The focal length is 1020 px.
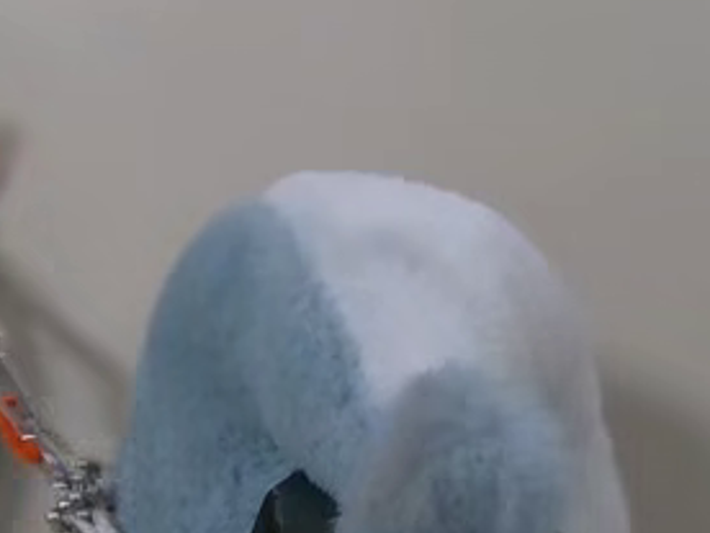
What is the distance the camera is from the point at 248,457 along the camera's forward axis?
9.7cm

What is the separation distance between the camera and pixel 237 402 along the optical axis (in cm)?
10.0

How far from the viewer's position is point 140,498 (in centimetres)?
11.3

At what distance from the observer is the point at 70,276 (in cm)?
17.2

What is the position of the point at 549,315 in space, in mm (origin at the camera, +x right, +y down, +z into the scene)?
(20, 5, 109)

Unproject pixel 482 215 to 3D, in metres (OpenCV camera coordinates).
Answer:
(0.014, -0.005, 0.112)

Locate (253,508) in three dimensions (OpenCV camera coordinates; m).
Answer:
(-0.010, 0.023, 0.095)

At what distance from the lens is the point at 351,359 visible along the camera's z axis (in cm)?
8.4

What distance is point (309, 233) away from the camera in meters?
0.10

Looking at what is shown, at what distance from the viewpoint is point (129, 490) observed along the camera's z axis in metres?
0.12

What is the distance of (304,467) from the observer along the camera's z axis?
3.32 inches

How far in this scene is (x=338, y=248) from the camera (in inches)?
3.87
